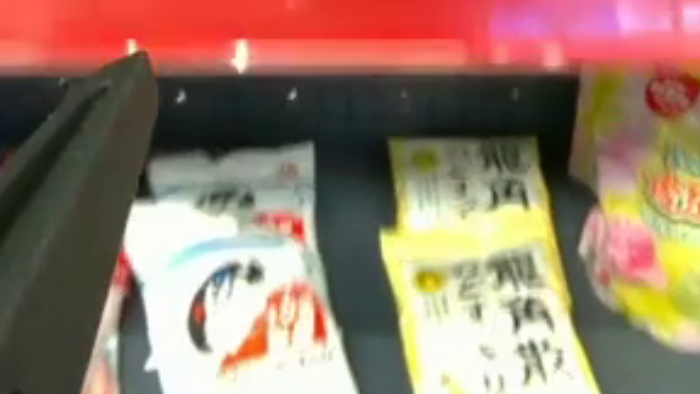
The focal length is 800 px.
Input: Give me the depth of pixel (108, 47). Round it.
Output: 24 centimeters
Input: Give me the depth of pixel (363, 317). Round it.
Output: 58 centimeters
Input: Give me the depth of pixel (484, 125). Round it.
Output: 66 centimeters
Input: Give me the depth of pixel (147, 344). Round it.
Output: 57 centimeters
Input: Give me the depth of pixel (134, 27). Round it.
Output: 24 centimeters
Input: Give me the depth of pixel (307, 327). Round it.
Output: 53 centimeters
